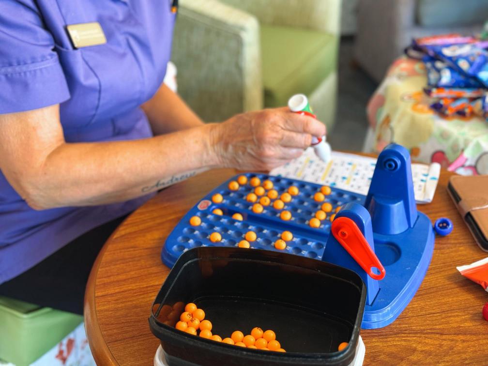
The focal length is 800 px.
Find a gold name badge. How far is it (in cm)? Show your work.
Location: (86, 35)
Opposite edges: (68, 33), (104, 36)
Size in pixels = √((104 − 68)² + (36 − 33)²) = 36 px
Real size ≈ 5.6 cm
Distance from the camera = focal length × real size / size in pixels = 800 × 5.6 / 36 = 124.4 cm
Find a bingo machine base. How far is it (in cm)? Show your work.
Location: (309, 239)
Opposite edges: (190, 210), (426, 268)
Size in pixels = √((426 − 190)² + (268 − 210)²) = 243 px
Real size ≈ 34.7 cm
Distance from the camera = focal length × real size / size in pixels = 800 × 34.7 / 243 = 114.2 cm
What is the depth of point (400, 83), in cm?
175.0
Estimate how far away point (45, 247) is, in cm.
129.0
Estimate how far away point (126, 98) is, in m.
1.309
